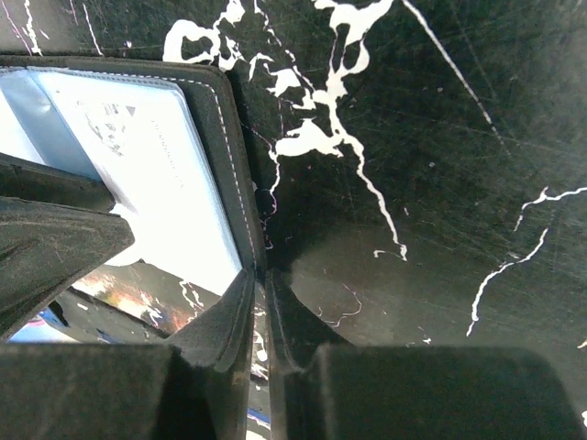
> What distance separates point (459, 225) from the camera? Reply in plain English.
The camera sees point (459, 225) at a depth of 10.6 cm.
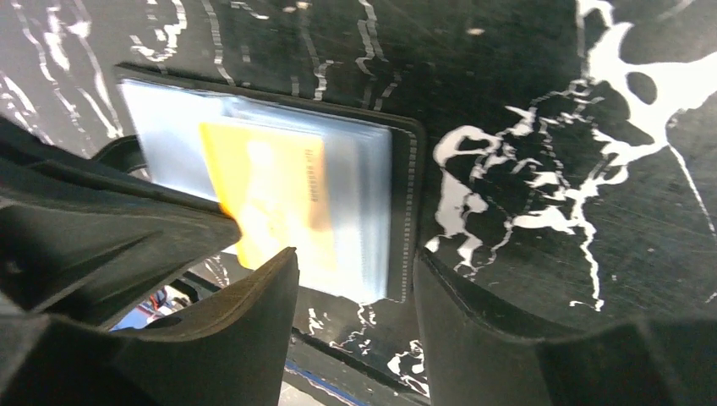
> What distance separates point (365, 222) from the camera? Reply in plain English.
The camera sees point (365, 222) at a depth of 15.1 cm.
